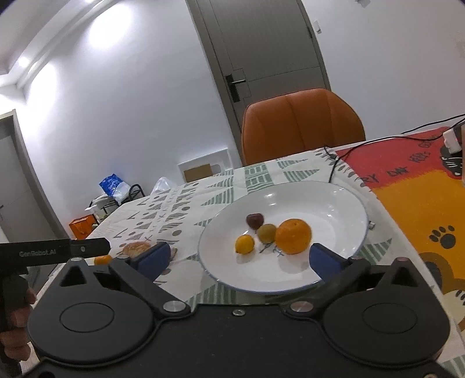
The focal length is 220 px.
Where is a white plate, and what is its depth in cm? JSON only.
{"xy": [336, 217], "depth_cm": 25.4}
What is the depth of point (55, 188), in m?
2.028
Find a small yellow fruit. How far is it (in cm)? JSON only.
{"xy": [244, 246], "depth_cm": 25.8}
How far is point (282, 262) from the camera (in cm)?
23.7
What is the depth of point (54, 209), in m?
2.006
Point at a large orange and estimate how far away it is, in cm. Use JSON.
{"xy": [293, 236], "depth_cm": 23.2}
